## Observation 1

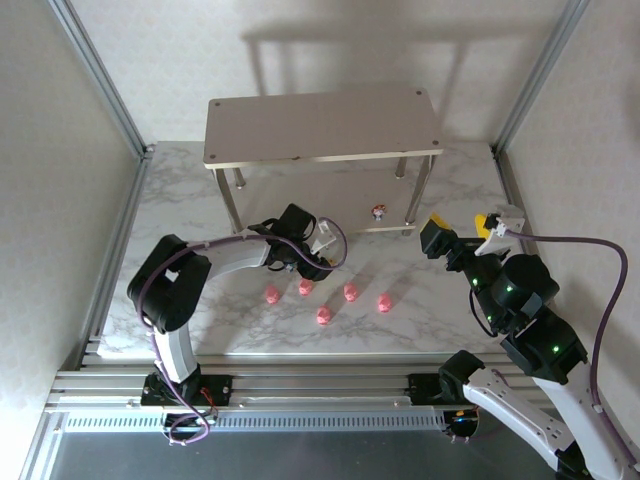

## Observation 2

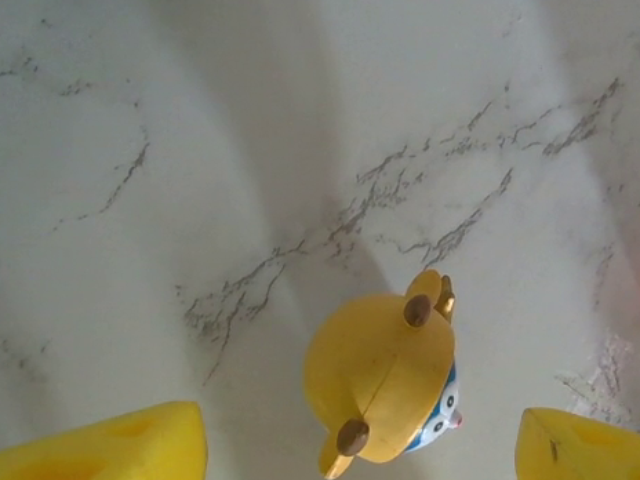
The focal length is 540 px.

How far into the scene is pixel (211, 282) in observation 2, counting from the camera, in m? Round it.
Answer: The camera is 0.13 metres from pixel (211, 282) in observation 2.
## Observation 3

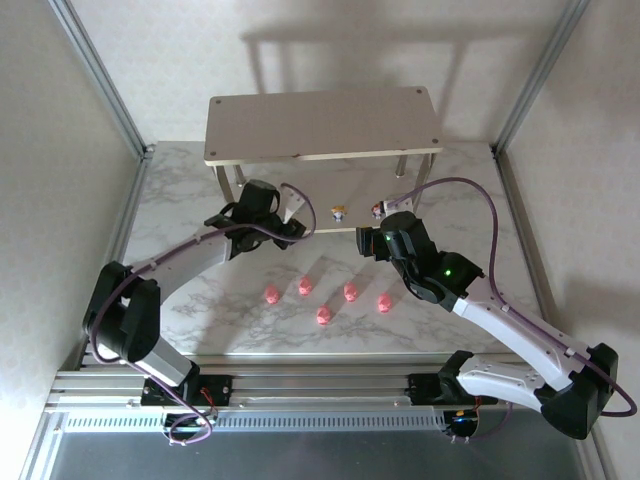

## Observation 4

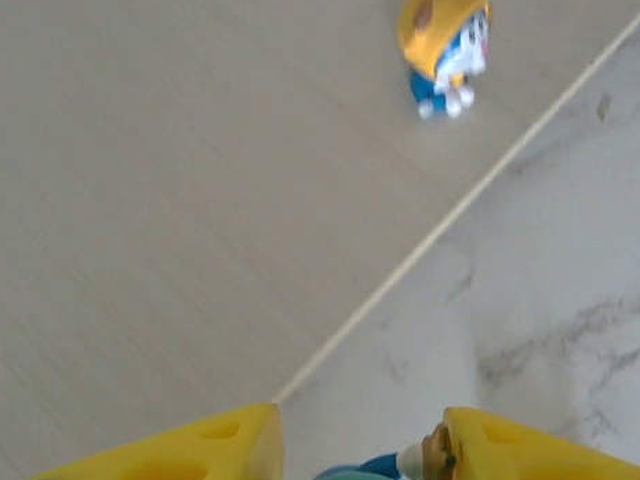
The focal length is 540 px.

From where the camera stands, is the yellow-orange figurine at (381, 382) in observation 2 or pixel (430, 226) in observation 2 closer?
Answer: The yellow-orange figurine at (381, 382) in observation 2 is closer to the camera.
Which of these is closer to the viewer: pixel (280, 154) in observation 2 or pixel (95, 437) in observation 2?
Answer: Pixel (95, 437) in observation 2 is closer.
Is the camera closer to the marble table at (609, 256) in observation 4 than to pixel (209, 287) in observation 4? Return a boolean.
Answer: False
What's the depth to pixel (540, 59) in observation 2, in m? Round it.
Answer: That's 0.14 metres.
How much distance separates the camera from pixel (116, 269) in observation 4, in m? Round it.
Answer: Its depth is about 0.18 metres.
